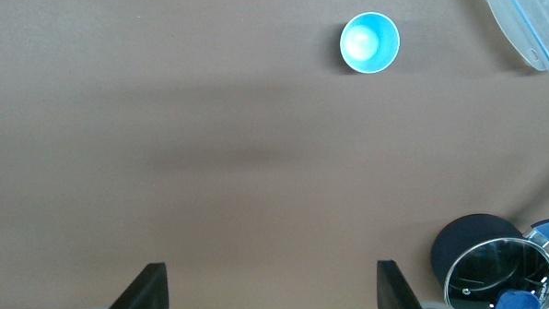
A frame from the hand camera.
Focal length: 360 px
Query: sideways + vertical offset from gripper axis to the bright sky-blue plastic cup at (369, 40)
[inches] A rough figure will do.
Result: It's 5 inches right and 6 inches up.
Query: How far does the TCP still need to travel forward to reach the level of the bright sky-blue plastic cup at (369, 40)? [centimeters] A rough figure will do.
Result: 38 centimeters forward.
